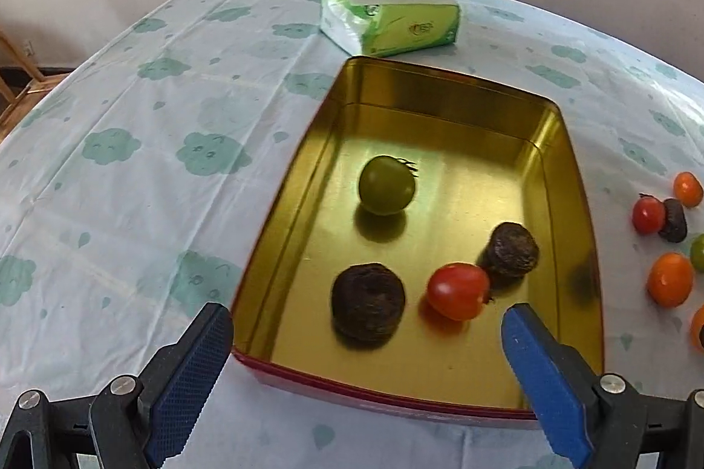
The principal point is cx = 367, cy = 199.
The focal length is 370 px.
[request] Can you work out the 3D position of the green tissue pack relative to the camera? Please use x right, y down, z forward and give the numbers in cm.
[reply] [2.4, -17.9, 34.4]
